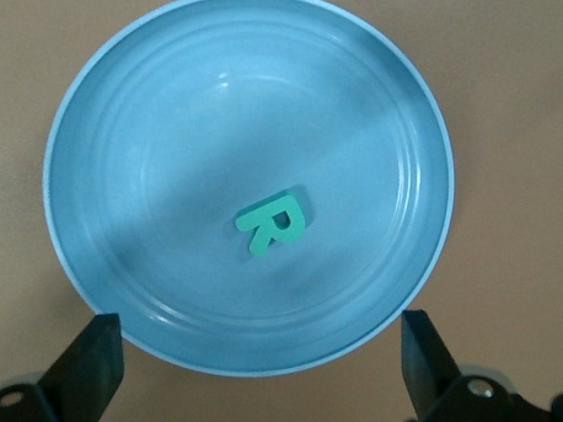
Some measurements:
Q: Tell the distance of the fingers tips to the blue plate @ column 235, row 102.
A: ~11.2 centimetres
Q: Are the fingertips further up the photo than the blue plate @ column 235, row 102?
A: no
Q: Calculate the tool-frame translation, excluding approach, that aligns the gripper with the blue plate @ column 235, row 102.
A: left 1.8 centimetres and up 7.2 centimetres
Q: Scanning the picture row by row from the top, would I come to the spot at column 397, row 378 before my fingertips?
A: no
